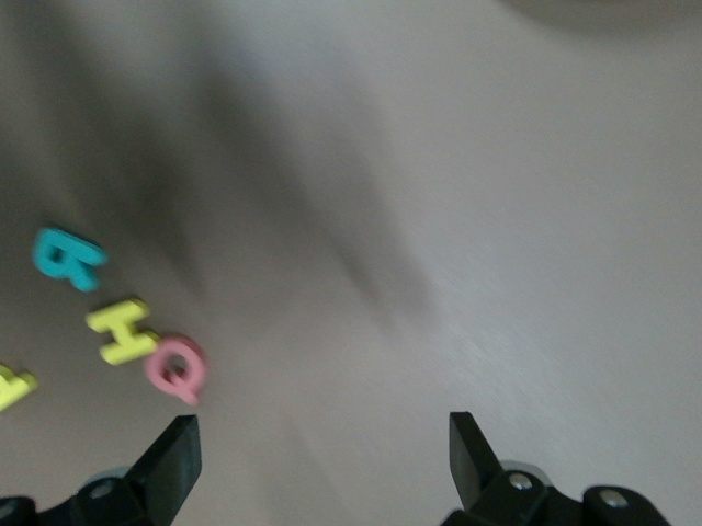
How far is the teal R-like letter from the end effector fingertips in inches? 7.2
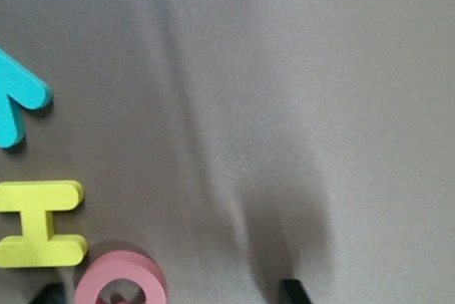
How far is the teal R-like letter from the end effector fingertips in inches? 4.0
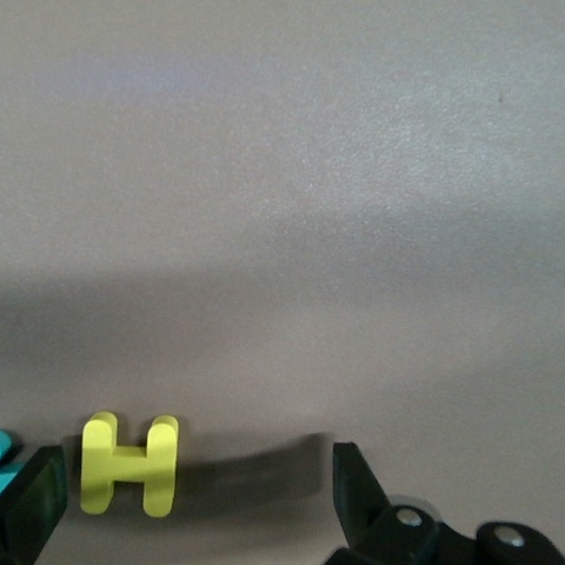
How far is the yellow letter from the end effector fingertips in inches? 1.3
